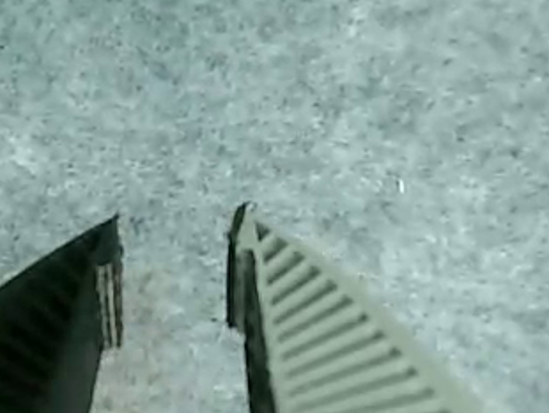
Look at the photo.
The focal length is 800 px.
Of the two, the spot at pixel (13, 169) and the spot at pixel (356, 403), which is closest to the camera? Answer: the spot at pixel (356, 403)
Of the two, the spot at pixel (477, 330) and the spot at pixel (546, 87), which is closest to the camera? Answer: the spot at pixel (546, 87)
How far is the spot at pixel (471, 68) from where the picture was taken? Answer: approximately 14.3 cm
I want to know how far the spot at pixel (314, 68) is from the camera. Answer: approximately 13.9 cm
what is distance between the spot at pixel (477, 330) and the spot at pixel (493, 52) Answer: approximately 5.8 cm
